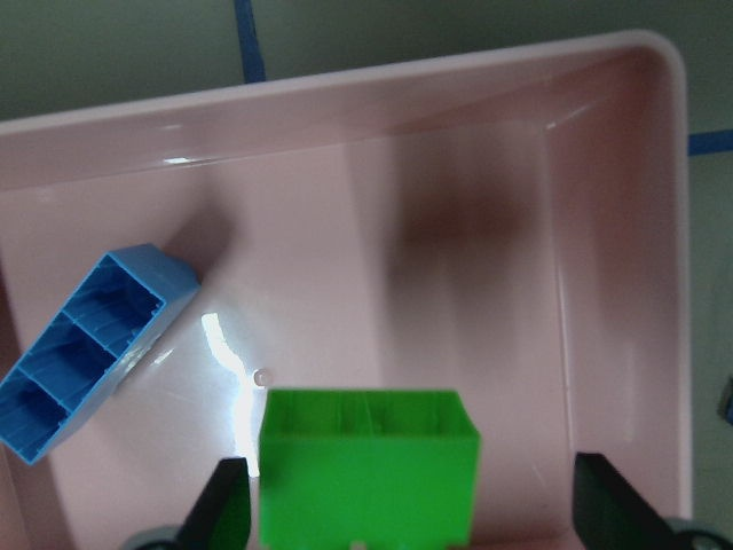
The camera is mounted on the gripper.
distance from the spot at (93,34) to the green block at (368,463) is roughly 23.6 cm
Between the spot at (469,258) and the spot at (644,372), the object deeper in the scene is the spot at (469,258).
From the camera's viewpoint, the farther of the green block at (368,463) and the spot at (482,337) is the spot at (482,337).
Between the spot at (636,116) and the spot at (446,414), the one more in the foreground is the spot at (446,414).
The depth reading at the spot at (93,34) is 25.1 cm.
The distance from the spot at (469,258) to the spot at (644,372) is 9.6 cm.
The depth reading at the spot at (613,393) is 22.3 cm.
